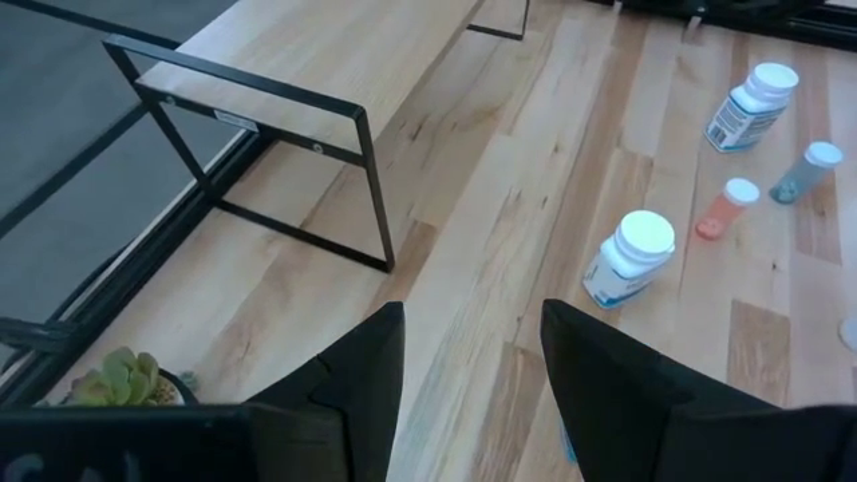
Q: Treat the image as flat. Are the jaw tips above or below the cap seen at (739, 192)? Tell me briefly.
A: The jaw tips appear below the cap seen at (739, 192) in the image.
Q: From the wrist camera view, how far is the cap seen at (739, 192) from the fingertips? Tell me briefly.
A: The cap seen at (739, 192) is 363 millimetres away.
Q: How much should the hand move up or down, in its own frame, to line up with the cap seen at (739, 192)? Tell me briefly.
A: Go 27 millimetres down.
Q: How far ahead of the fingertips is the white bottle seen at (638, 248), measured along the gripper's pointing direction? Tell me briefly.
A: About 196 millimetres, forward only.
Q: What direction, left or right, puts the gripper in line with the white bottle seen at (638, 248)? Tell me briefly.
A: Right, judging by the image.
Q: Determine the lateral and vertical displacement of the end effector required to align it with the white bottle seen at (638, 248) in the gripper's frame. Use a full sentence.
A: It's 137 millimetres right and 53 millimetres down in the gripper's frame.
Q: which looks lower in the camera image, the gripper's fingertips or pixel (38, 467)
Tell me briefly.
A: Pixel (38, 467) is lower in the camera image.
